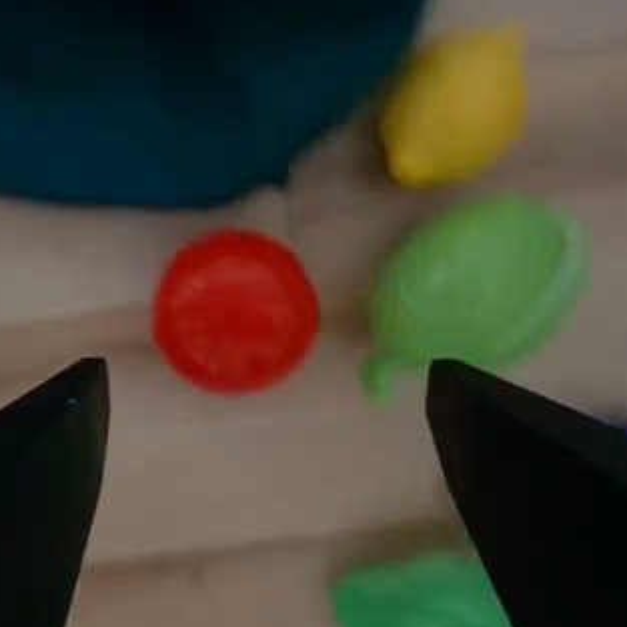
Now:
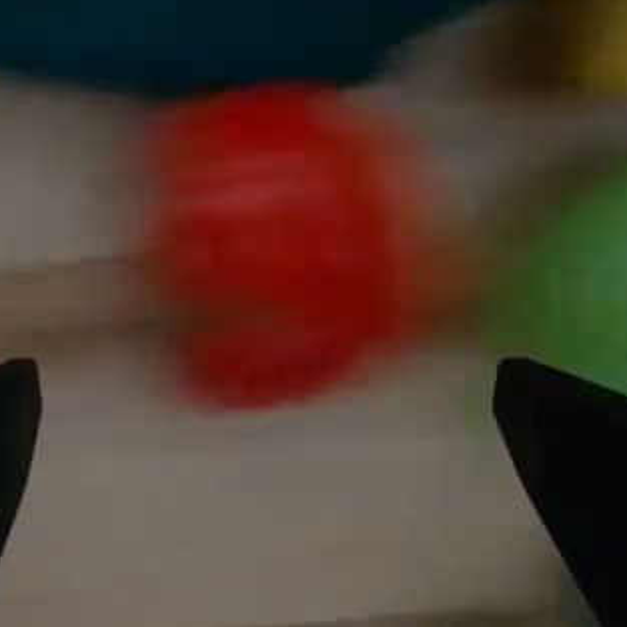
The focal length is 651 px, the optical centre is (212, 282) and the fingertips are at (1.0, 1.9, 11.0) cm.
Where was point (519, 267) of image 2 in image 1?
[377, 293]
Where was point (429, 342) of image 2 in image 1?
[331, 348]
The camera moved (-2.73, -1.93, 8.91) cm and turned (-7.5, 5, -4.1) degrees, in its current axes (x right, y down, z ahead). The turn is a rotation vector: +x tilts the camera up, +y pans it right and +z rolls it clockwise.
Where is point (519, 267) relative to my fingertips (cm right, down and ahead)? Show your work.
Same point in image 1: (377, 293)
Lens distortion: small
Corrected for the turn = (377, 293) rotated by (7.5, -5, 4.1) degrees = (320, 218)
Parallax in x = 320 − 519 = -199 px
Pixels from centre = 320 − 212 = 108 px
Depth = (focal length × move right − pixels from centre × move ahead) ÷ parallax = (651 × (-2.73) − 108 × 8.91) ÷ (-199) = (-1777.23 − 962.28) ÷ (-199) = -2739.51 ÷ (-199) = 13.8 cm
Right of the camera = (x − centre x) × depth ÷ focal length = (519 − 212) × 13.8 ÷ 651 = 6.5 cm
Down from the camera = (y − centre y) × depth ÷ focal length = (267 − 282) × 13.8 ÷ 651 = -0.3 cm
Offset = (right, down, depth) − fingertips = (6.5, -0.3, 13.8) − (1.0, 1.9, 11.0) = (5.5, -2.2, 2.8) cm
Is that point where the fingertips would close? no
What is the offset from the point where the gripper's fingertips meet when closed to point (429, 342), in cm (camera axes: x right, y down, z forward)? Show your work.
Same point in image 1: (331, 348)
Lens distortion: small
Corrected for the turn = (331, 348) rotated by (7.5, -5, 4.1) degrees = (271, 268)
Parallax in x = 271 − 429 = -158 px
Pixels from centre = 271 − 212 = 59 px
Depth = (focal length × move right − pixels from centre × move ahead) ÷ parallax = (651 × (-2.73) − 59 × 8.91) ÷ (-158) = (-1777.23 − 525.69) ÷ (-158) = -2302.92 ÷ (-158) = 14.6 cm
Right of the camera = (x − centre x) × depth ÷ focal length = (429 − 212) × 14.6 ÷ 651 = 4.9 cm
Down from the camera = (y − centre y) × depth ÷ focal length = (342 − 282) × 14.6 ÷ 651 = 1.3 cm
Offset = (right, down, depth) − fingertips = (4.9, 1.3, 14.6) − (1.0, 1.9, 11.0) = (3.9, -0.6, 3.6) cm
Is that point where the fingertips would close? no
